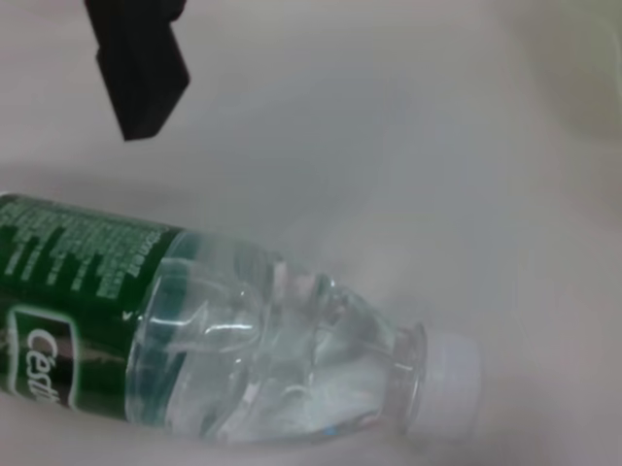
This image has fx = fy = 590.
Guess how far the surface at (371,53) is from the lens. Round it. Somewhere near 27 cm.
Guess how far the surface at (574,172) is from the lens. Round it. Somewhere near 25 cm.
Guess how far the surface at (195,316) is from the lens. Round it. Somewhere near 16 cm.
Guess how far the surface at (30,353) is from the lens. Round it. Somewhere near 16 cm.
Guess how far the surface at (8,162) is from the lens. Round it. Somewhere near 23 cm.
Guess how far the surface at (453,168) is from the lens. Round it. Somewhere near 24 cm.
